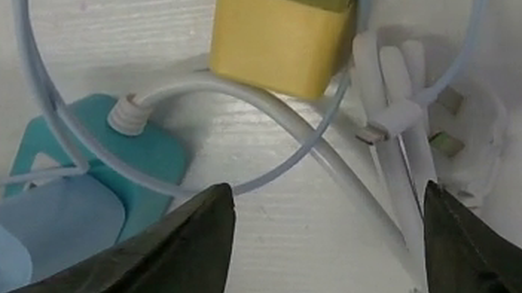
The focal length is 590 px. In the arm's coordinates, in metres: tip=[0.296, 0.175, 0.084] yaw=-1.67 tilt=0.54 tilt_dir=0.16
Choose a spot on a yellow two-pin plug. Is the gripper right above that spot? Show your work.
Yellow two-pin plug: pixel (283, 18)
Where the gripper would land: (364, 107)
Gap right in the picture ≈ -0.023 m
Gap up in the picture ≈ 0.037 m
Picture right, in the arm's axes = (cos(yaw), sin(yaw)) = (cos(-1.67), sin(-1.67)) = (-0.099, -0.995)
Picture up, in the arm's axes = (-sin(yaw), cos(yaw)) = (0.995, -0.099)
Move = gap right · picture right + gap up · picture up = -0.023 · (-0.099, -0.995) + 0.037 · (0.995, -0.099) = (0.039, 0.019) m
Goal = tip + move = (0.296, 0.175) + (0.039, 0.019) = (0.335, 0.194) m
Length of the move = √(0.039² + 0.019²) = 0.043 m
Lined up (within 0.02 m)? 0.043 ≥ 0.02, so no
